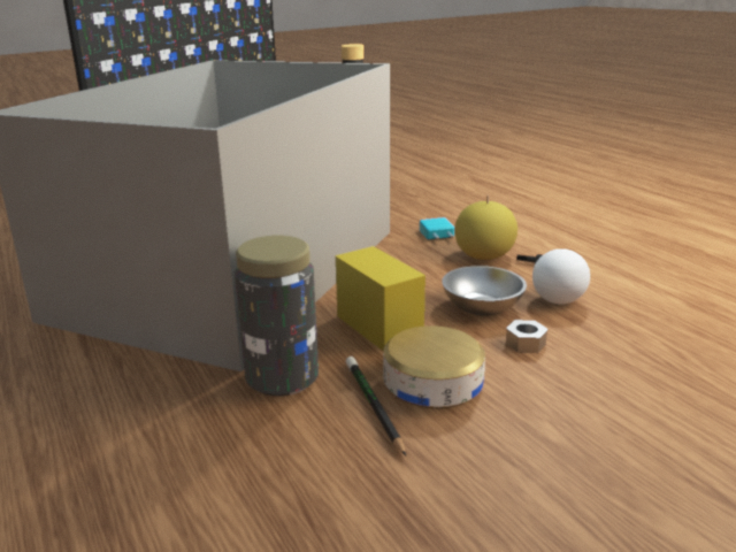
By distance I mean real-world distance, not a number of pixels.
The spot at pixel (36, 277) and the spot at pixel (76, 472) sit about 10 in from each other.
Between the spot at pixel (53, 165) and the can at (434, 367), the distance is 15 in.
Between the jar at (277, 314) and the spot at pixel (36, 277), the one more in the foreground is the jar at (277, 314).
Seen from the camera, the can at (434, 367) lies at a depth of 22 in.
The real-world distance between the jar at (277, 314) and the nut at (526, 336) is approximately 9 in.
Measured from the camera, the closer of the spot at pixel (501, 58) and the nut at (526, 336) is the nut at (526, 336).
